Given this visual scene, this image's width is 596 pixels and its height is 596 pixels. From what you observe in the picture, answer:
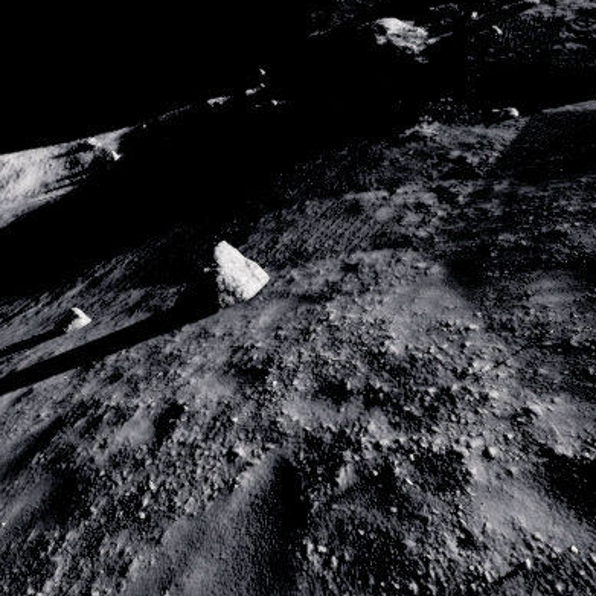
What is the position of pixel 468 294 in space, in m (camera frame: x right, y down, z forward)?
(2.06, -0.05, 5.79)

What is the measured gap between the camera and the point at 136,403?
6.36 meters

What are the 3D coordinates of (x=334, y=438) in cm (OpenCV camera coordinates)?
(32, 116, 418)

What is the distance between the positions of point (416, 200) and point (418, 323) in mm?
5966

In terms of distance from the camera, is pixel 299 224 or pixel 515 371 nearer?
pixel 515 371

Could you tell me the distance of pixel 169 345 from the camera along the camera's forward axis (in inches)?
319

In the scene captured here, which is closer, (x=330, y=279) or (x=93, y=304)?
(x=330, y=279)

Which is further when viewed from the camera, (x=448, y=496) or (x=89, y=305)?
(x=89, y=305)

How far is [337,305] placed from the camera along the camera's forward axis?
6961 mm

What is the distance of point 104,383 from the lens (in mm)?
7511

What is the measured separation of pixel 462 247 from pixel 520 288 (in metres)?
2.00

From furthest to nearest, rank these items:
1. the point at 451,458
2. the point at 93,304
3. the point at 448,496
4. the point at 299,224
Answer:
the point at 93,304 → the point at 299,224 → the point at 451,458 → the point at 448,496

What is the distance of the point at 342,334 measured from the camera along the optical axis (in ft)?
19.6

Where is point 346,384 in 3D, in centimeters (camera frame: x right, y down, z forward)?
(49, 84, 489)

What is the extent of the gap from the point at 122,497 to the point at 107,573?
2.64ft

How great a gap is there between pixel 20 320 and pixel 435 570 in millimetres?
16545

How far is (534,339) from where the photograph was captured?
14.6 feet

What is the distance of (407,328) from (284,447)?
6.76ft

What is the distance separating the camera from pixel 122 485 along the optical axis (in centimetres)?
467

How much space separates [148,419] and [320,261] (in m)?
4.93

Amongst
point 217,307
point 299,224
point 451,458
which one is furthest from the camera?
point 299,224

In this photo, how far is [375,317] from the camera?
610 centimetres

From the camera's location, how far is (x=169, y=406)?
591 cm
